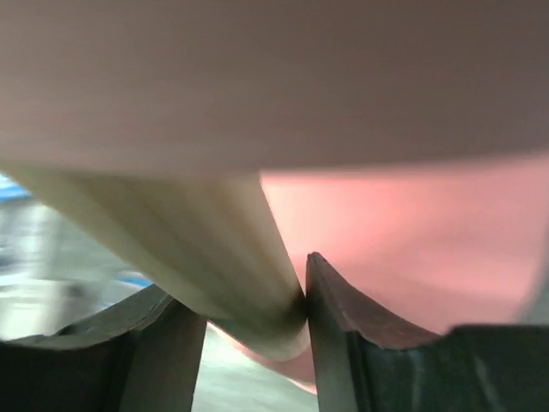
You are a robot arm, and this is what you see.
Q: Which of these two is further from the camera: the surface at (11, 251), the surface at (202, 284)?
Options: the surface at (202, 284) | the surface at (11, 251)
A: the surface at (11, 251)
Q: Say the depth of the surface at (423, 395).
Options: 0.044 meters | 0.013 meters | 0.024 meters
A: 0.044 meters
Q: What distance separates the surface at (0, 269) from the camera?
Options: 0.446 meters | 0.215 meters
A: 0.446 meters
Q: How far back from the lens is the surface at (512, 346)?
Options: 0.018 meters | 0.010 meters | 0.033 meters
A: 0.033 meters
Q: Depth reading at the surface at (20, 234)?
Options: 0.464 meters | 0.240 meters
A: 0.464 meters
